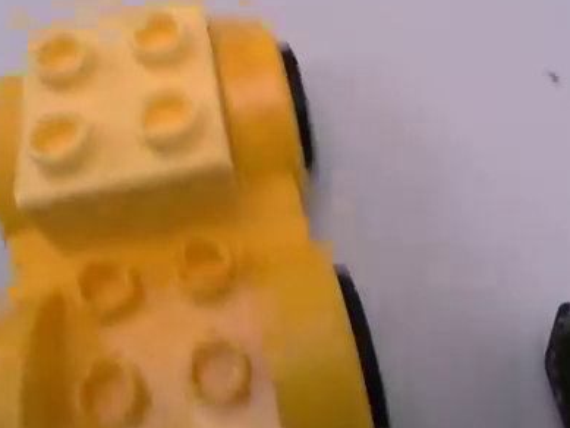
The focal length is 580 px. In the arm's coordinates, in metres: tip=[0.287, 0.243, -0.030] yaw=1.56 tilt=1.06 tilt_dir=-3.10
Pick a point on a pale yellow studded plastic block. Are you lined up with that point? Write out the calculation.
Pale yellow studded plastic block: at (123, 116)
Spot straight below the gripper: (268, 340)
Error right in the picture: about -0.019 m
Error up in the picture: about 0.026 m
Picture right, in the arm's axes = (cos(yaw), sin(yaw)) = (cos(1.56), sin(1.56)) = (0.011, 1.000)
Picture up, in the arm's axes = (-sin(yaw), cos(yaw)) = (-1.000, 0.011)
Move = error right * picture right + error up * picture up = -0.019 * (0.011, 1.000) + 0.026 * (-1.000, 0.011) = (-0.026, -0.019) m
Goal = tip + move = (0.287, 0.243) + (-0.026, -0.019) = (0.261, 0.224) m
Length of the move = sqrt((-0.026)^2 + (-0.019)^2) = 0.032 m
Lined up (within 0.02 m)? 0.032 >= 0.02, so no
